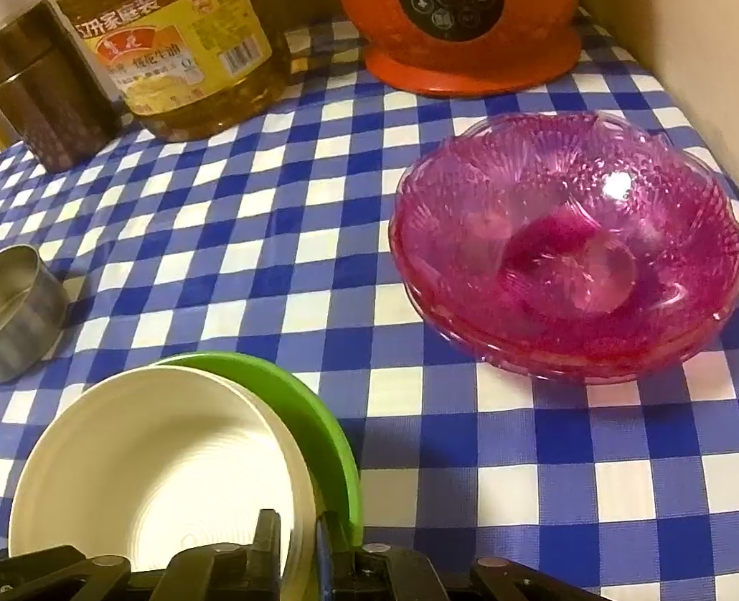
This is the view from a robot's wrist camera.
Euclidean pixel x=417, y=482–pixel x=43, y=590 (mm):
189
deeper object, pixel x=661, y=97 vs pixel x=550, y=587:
pixel x=661, y=97
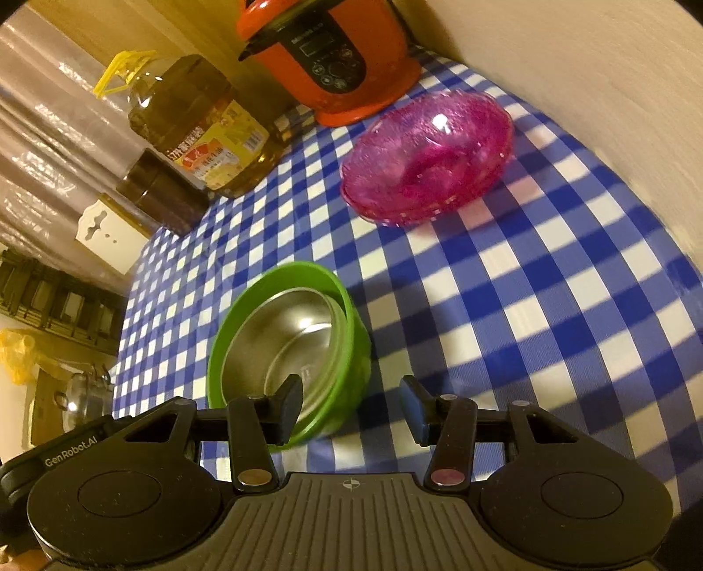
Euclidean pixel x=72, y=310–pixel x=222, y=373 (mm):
2430
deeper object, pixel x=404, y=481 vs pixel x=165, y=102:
pixel x=165, y=102
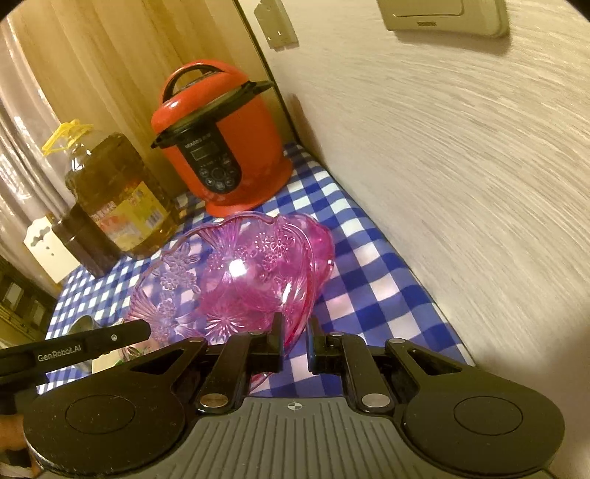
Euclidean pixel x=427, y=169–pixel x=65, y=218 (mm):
728
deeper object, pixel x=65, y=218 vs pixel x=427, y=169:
pixel x=65, y=218
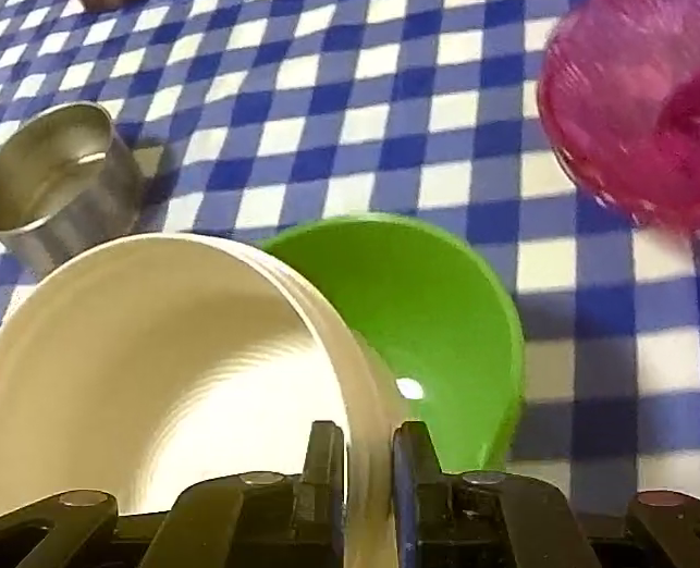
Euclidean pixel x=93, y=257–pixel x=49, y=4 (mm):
671
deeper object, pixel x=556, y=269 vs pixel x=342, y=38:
pixel x=342, y=38
